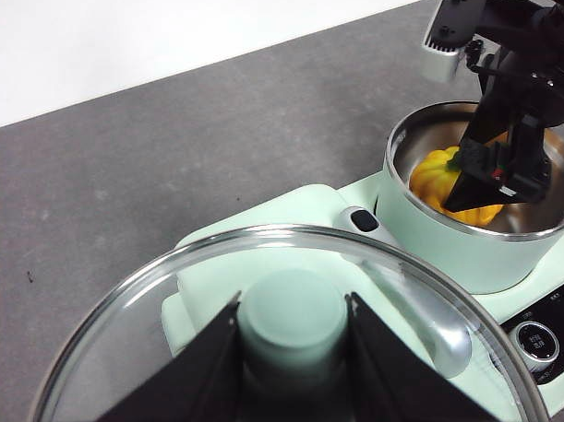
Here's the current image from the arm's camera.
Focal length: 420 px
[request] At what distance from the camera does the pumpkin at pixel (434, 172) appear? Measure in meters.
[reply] around 0.353 m
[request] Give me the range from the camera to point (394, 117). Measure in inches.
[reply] around 23.4 in
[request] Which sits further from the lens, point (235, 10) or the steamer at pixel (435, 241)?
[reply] point (235, 10)
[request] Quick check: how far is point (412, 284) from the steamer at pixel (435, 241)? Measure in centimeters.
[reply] around 15.7 cm
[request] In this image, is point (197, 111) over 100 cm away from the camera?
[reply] no
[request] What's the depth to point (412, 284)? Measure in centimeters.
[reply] around 17.7 cm
